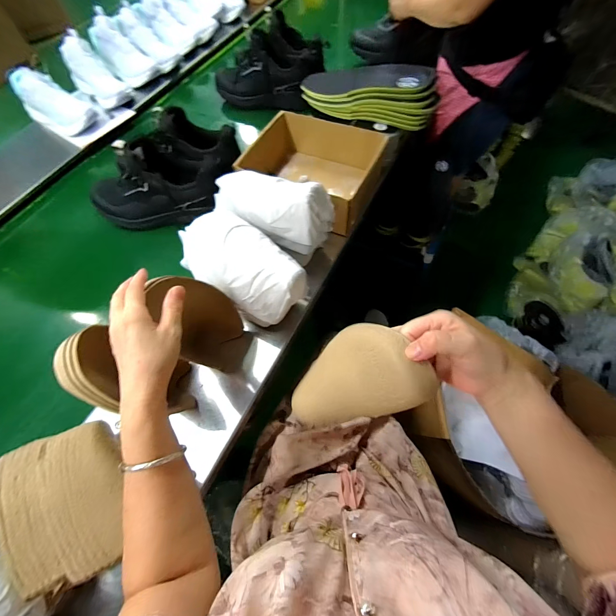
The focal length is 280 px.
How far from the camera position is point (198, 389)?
479mm

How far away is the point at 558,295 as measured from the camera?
105.2cm

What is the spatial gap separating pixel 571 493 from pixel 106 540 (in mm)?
486

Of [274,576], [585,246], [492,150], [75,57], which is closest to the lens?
[274,576]

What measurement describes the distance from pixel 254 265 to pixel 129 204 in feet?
1.416

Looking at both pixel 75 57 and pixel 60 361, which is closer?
pixel 60 361

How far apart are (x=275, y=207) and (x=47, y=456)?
17.74 inches

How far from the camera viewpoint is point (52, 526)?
317 mm

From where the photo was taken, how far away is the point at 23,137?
0.817 meters

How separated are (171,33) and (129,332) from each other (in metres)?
1.149

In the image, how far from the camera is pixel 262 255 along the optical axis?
1.391 feet

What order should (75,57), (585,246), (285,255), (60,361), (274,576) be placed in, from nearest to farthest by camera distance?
(274,576)
(60,361)
(285,255)
(75,57)
(585,246)

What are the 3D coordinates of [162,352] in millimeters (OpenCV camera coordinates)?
(-152, 47, 295)

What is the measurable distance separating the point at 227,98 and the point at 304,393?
0.932 metres

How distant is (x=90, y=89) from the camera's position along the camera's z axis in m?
0.836

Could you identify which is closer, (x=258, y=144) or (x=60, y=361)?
(x=60, y=361)

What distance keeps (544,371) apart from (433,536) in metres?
0.687

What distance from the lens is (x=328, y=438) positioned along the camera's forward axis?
527 mm

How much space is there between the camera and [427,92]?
22.19 inches

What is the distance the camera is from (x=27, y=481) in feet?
1.101

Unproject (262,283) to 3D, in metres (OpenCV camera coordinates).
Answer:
(-0.067, -0.036, 0.415)

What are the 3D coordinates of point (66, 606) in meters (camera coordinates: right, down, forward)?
(-0.332, 0.411, 0.387)
